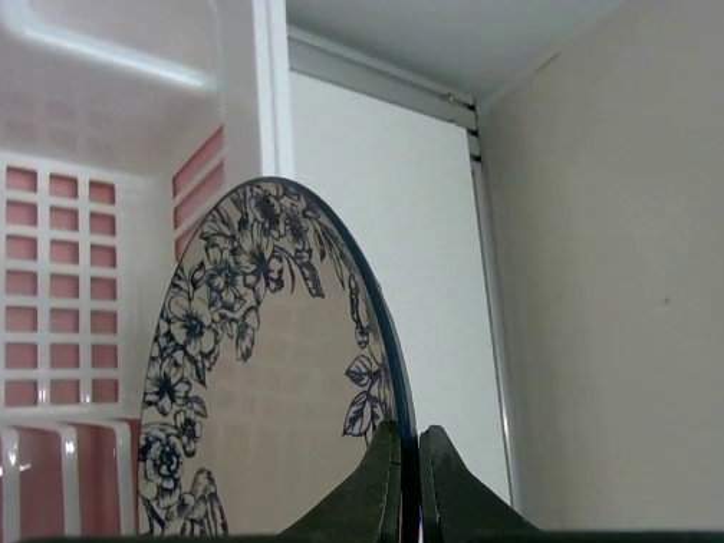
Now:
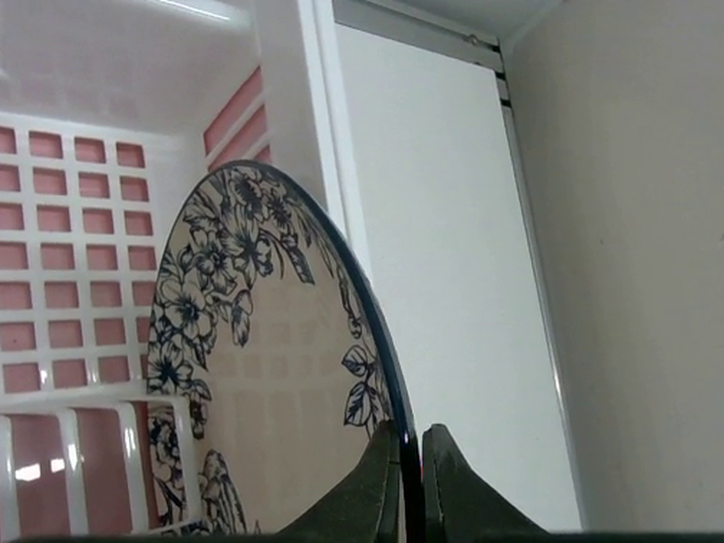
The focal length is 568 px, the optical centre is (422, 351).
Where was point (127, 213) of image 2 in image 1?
[93, 245]
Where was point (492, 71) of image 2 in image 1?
[464, 129]
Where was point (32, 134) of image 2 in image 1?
[9, 169]
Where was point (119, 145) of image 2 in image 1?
[93, 183]
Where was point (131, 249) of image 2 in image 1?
[93, 279]
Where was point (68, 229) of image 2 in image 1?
[34, 257]
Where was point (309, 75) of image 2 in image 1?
[262, 142]
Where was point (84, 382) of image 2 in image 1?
[34, 402]
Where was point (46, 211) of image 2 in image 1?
[15, 240]
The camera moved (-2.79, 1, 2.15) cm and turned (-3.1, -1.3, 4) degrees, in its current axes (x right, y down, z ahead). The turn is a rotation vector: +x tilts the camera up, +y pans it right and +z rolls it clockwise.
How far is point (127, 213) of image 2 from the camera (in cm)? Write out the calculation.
In image 1: (93, 245)
Lens distortion: small
With the camera's turn undone = (93, 245) rotated by (3.1, 1.3, -4) degrees = (99, 237)
Parallax in x = 99 - 127 = -28 px
Pixels from centre = 99 - 422 = -323 px
Depth = (focal length * move right - pixels from centre * move ahead) / parallax = (568 * (-2.79) - (-323) * 2.15) / (-28) = (-1584.72 - (-694.45)) / (-28) = -890.27 / (-28) = 31.8 cm
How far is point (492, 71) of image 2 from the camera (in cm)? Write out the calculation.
In image 1: (464, 129)
Lens distortion: small
With the camera's turn undone = (464, 129) rotated by (3.1, 1.3, -4) degrees = (461, 89)
Parallax in x = 461 - 492 = -31 px
Pixels from centre = 461 - 422 = 39 px
Depth = (focal length * move right - pixels from centre * move ahead) / parallax = (568 * (-2.79) - 39 * 2.15) / (-31) = (-1584.72 - 83.85) / (-31) = -1668.57 / (-31) = 53.8 cm
